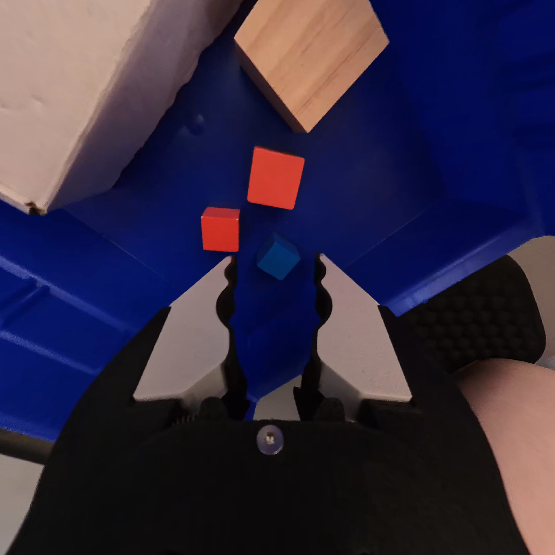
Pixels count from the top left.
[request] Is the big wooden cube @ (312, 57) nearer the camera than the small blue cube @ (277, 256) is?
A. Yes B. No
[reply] A
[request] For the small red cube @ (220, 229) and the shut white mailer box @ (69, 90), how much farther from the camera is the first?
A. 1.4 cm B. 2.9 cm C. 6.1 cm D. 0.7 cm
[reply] C
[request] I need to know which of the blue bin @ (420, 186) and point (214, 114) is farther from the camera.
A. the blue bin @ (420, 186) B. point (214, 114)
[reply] A
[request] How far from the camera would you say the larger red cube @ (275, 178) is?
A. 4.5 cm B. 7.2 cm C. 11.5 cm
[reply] C
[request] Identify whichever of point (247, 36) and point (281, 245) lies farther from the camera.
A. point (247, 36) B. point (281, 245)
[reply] B
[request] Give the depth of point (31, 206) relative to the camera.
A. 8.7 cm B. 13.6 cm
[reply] A
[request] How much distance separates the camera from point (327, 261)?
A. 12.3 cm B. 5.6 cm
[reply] A
